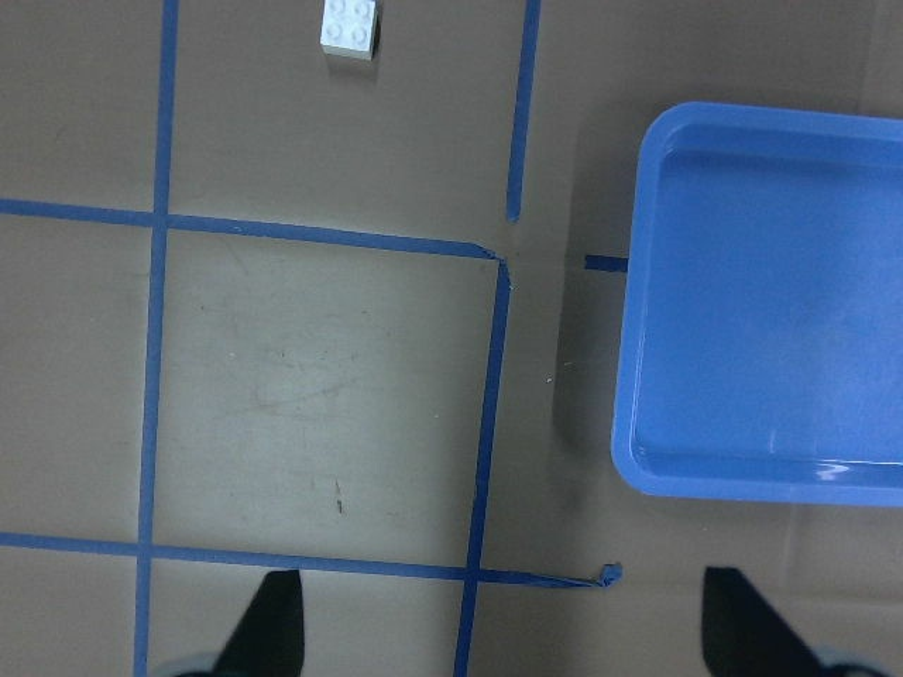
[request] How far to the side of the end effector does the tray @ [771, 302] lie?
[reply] right by 21.2 centimeters
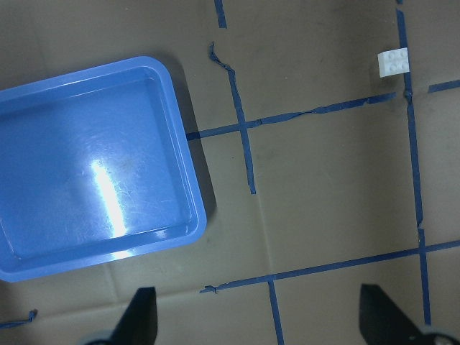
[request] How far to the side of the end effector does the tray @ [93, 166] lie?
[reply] left by 21.5 centimeters
